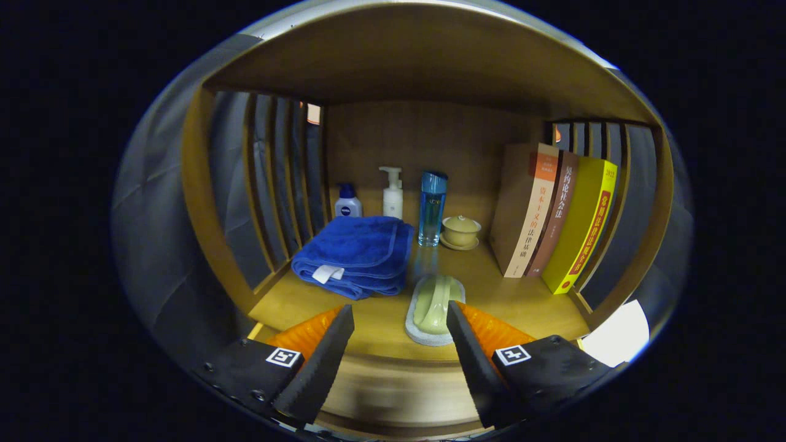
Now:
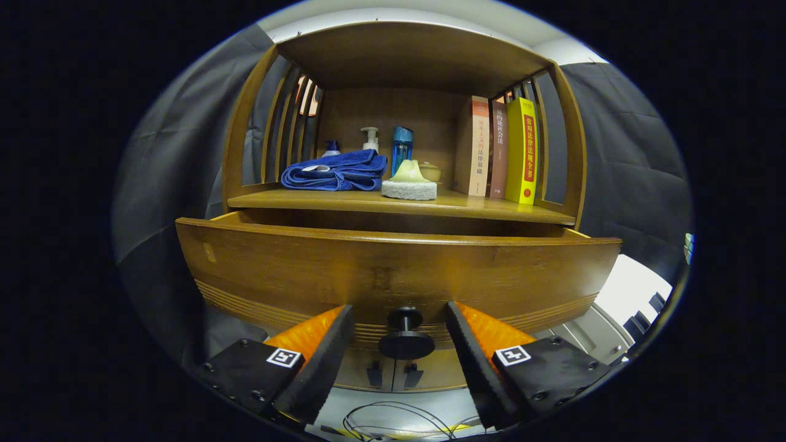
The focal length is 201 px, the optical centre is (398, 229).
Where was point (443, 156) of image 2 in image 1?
[482, 201]
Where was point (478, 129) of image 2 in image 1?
[536, 200]
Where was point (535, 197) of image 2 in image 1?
[572, 288]
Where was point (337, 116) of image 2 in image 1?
[347, 146]
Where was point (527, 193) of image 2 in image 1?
[565, 284]
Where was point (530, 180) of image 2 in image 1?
[575, 273]
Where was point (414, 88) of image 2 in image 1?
[448, 103]
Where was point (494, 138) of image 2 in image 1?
[553, 210]
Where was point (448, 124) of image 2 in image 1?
[493, 158]
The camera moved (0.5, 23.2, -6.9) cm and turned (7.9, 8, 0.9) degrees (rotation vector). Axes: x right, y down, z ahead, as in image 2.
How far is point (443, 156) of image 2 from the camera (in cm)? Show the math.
Match in image 1: (482, 201)
Lens distortion: too large to triangulate
Depth by eye ≈ 54.5 cm
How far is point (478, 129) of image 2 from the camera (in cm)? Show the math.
Match in image 1: (536, 200)
Lens distortion: too large to triangulate
Depth by eye ≈ 36.2 cm
